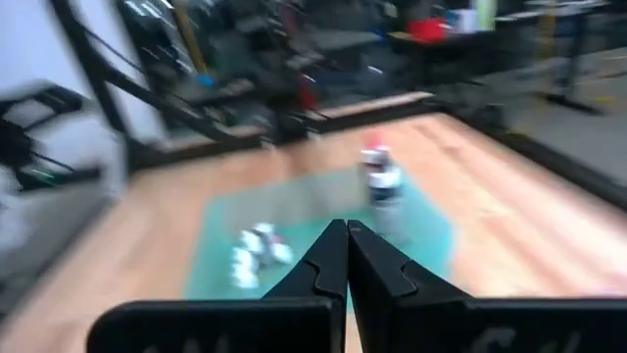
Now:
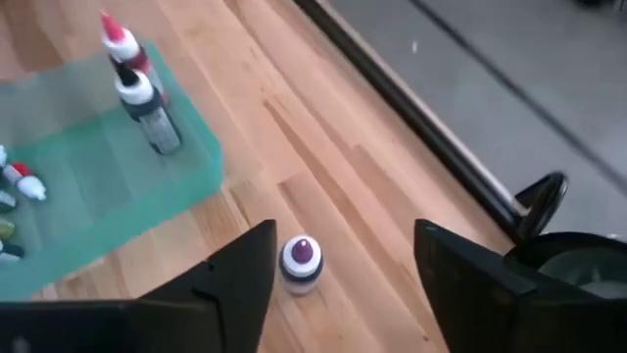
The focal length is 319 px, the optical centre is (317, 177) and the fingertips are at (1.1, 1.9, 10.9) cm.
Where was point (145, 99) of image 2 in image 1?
[390, 185]
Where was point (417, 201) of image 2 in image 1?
out of view
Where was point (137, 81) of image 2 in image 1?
[387, 171]
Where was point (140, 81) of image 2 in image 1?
[389, 171]
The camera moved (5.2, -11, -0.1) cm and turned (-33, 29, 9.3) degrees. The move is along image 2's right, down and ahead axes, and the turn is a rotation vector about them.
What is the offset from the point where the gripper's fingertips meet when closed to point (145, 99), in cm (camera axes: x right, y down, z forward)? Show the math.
Match in image 1: (390, 185)
Lens distortion: small
Corrected for the turn = (390, 185) rotated by (33, -29, -9.3) degrees = (201, -25)
Shift in y = -25 - 99 = -124 px
Pixels from centre = -25 - 177 = -202 px
Depth = (focal length * move down - pixels from centre * move ahead) / shift = (319 * (-11) - (-202) * (-0.1)) / (-124) = (-3509 - 20.2) / (-124) = -3529.2 / (-124) = 28.5 cm
Right of the camera = (x - centre x) * depth / focal length = (145 - 317) * 28.5 / 319 = -15.4 cm
Down from the camera = (y - centre y) * depth / focal length = (99 - 177) * 28.5 / 319 = -7.0 cm
From the fingertips = (right, down, depth) - fingertips = (-15.4, -7.0, 28.5) - (1.1, 1.9, 10.9) = (-16.5, -8.9, 17.6) cm
Between the fingers? no
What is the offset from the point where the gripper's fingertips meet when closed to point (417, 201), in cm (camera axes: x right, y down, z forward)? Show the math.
Match in image 1: out of view, so can't triangulate
Depth by eye ≈ 35.5 cm
Right of the camera = (x - centre x) * depth / focal length = (417 - 317) * 35.5 / 319 = 11.1 cm
Down from the camera = (y - centre y) * depth / focal length = (201 - 177) * 35.5 / 319 = 2.7 cm
From the fingertips = (right, down, depth) - fingertips = (11.1, 2.7, 35.5) - (1.1, 1.9, 10.9) = (10.0, 0.8, 24.6) cm
Between the fingers? no
